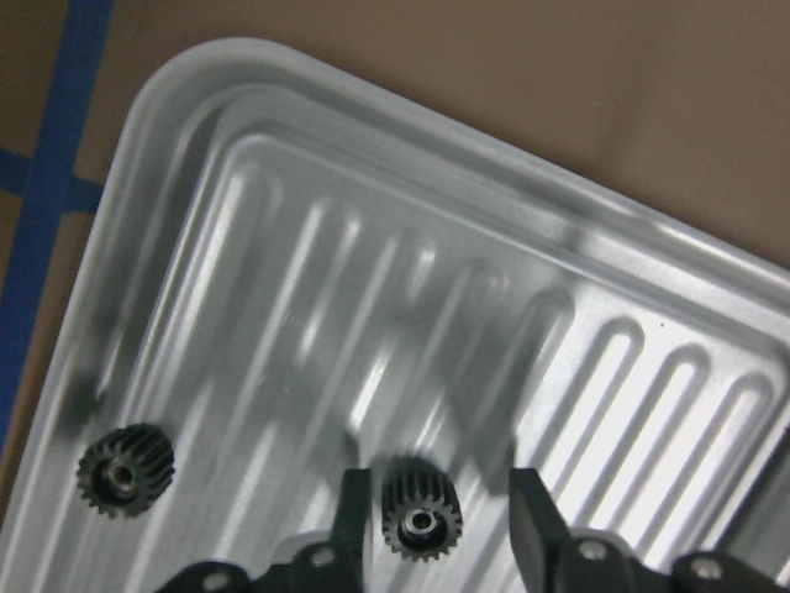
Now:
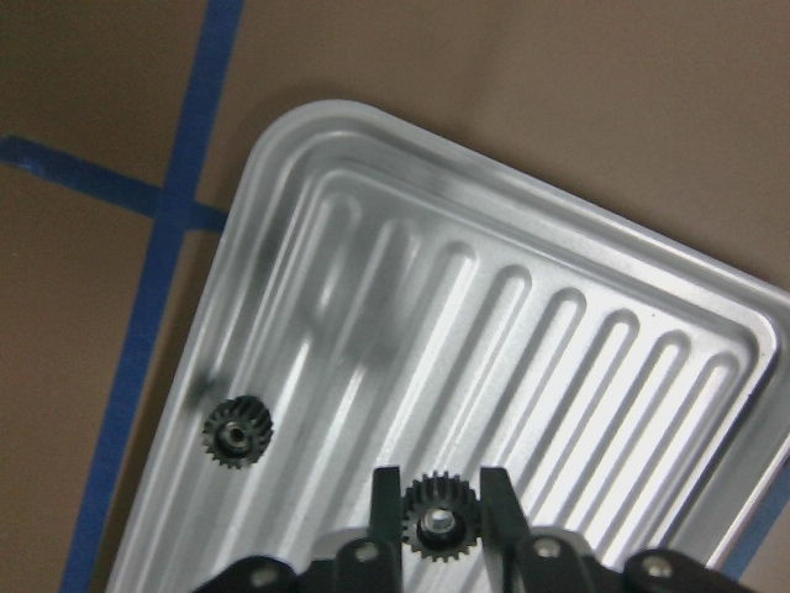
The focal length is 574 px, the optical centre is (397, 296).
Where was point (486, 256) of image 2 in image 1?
[445, 247]
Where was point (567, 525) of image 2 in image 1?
hidden
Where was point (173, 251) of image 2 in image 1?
[47, 238]
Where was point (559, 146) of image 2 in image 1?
[537, 105]
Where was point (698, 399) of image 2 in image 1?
[720, 434]
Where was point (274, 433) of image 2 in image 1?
[177, 471]
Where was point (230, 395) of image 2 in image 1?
[121, 423]
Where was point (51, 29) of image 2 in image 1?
out of view
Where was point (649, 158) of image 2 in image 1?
[654, 122]
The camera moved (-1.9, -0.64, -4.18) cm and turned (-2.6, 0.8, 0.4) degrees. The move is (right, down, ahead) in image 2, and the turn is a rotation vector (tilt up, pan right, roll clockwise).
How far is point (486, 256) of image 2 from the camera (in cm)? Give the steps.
In image 1: (445, 247)
Lens distortion: small
Without the rotation = (445, 247) rotated by (2.6, -0.8, -0.4) degrees = (437, 220)
Shift in x = 437 - 486 = -49 px
Pixels from centre = 437 - 397 = 40 px
Depth = (focal length * move right - pixels from centre * move ahead) / shift = (574 * (-1.9) - 40 * (-4.18)) / (-49) = (-1090.6 - (-167.2)) / (-49) = -923.4 / (-49) = 18.8 cm
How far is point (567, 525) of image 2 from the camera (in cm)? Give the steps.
In image 1: hidden, so can't triangulate
Estimated depth ~ 21.7 cm
